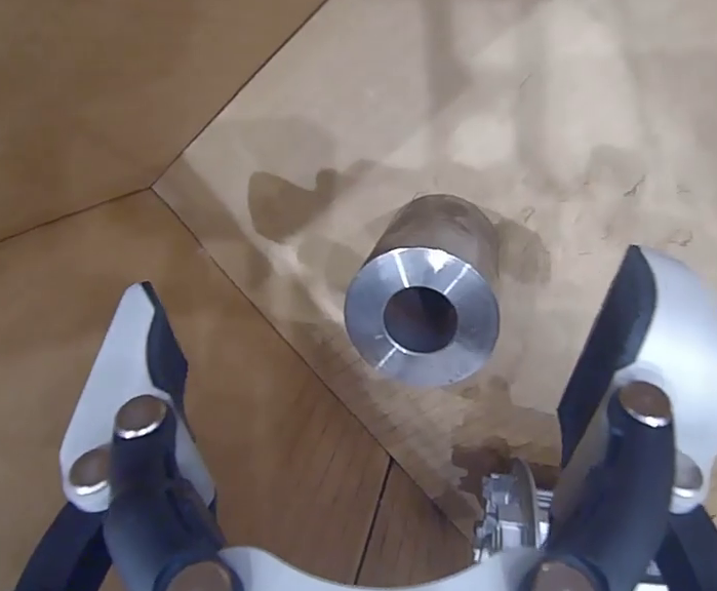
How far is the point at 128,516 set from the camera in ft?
0.24

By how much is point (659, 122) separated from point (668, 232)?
1.37 inches

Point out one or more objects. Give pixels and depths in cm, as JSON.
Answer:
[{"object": "metal cylinder", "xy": [424, 317], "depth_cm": 13.5}]

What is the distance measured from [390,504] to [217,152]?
5.69 inches

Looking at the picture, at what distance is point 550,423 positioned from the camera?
7.33 inches

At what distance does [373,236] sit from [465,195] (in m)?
0.04

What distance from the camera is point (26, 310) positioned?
0.13 meters

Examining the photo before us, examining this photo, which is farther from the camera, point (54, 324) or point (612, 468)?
point (54, 324)

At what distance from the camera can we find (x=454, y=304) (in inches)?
4.80

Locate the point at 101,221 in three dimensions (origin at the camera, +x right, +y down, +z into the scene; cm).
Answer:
(-8.1, -2.2, 16.1)

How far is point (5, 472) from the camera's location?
112 mm

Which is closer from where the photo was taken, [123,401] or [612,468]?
[612,468]

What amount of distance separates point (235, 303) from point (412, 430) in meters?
0.09

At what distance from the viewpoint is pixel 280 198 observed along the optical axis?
0.17 metres

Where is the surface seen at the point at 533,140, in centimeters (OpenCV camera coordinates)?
(5.3, -4.5, 14.3)

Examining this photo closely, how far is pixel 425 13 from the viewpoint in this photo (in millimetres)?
134

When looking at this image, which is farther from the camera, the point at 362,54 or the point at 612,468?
the point at 362,54

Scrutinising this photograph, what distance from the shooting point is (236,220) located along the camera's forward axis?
0.596 feet
